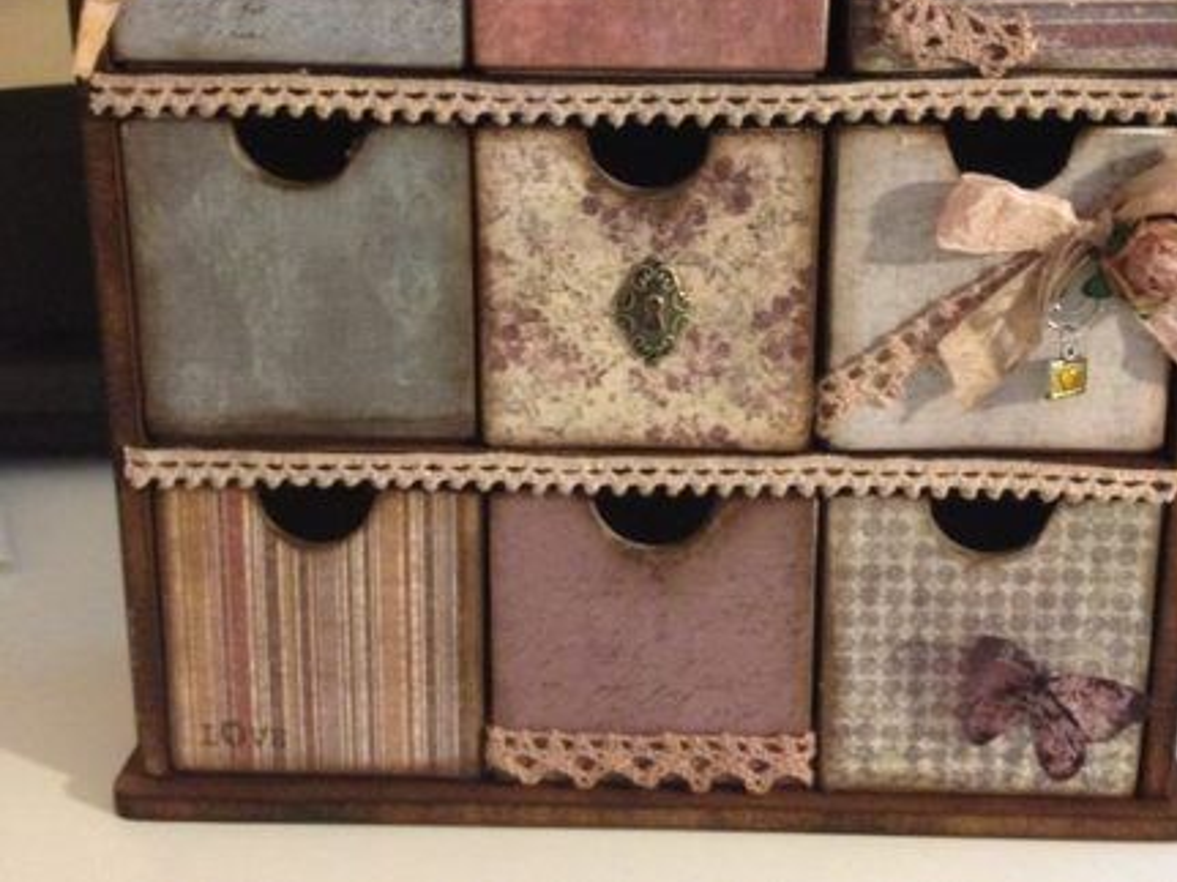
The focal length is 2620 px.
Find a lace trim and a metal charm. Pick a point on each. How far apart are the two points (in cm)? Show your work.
Lace trim: at (648, 96), depth: about 69.6 cm
Metal charm: at (651, 309), depth: about 71.6 cm
Gap across the image: about 5.7 cm
Depth gap = 71.6 - 69.6 = 2.0 cm
Distance = sqrt(gap across the image^2 + depth gap^2) = sqrt(5.7^2 + 2.0^2) = 6.0 cm
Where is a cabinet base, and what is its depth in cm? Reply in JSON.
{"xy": [656, 804], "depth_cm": 75.1}
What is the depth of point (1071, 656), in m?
0.74
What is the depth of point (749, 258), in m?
0.71
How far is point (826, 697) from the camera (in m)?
0.75
